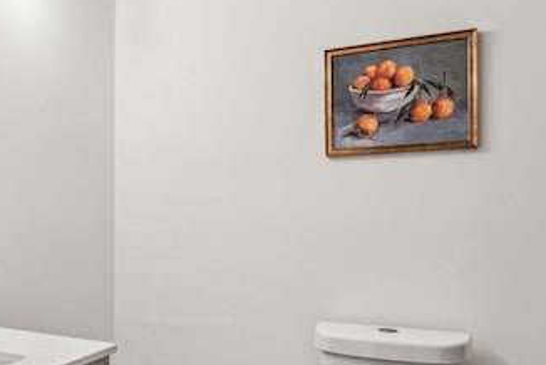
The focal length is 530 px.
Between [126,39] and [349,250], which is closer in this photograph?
[349,250]

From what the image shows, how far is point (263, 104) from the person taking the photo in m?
1.92

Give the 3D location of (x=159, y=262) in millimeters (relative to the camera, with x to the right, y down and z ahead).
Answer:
(-443, 311, 2020)

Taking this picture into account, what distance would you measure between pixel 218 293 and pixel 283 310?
10.1 inches

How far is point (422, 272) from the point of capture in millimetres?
1711

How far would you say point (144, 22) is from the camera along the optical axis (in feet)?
6.88

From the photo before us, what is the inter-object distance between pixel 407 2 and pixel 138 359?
5.26ft

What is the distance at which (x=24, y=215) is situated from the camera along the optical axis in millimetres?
1646

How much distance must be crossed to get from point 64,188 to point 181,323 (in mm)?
666

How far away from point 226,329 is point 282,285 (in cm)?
27

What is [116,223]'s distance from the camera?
6.86ft

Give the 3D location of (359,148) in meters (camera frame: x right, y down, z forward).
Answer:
(0.28, -0.11, 1.79)

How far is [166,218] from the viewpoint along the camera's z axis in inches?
79.5

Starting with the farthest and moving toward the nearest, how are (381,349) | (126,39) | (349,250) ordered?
(126,39) → (349,250) → (381,349)

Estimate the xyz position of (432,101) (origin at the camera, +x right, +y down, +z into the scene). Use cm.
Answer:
(49, -25, 172)

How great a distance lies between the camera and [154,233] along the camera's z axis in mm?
2034

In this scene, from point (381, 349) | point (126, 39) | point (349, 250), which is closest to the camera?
point (381, 349)

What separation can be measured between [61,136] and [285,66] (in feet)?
2.71

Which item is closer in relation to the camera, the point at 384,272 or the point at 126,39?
the point at 384,272

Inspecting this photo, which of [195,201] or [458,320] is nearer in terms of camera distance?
[458,320]

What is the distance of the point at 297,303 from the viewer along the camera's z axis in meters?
1.83

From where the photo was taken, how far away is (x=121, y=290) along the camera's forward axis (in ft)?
6.76

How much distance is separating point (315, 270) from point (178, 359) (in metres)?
0.64
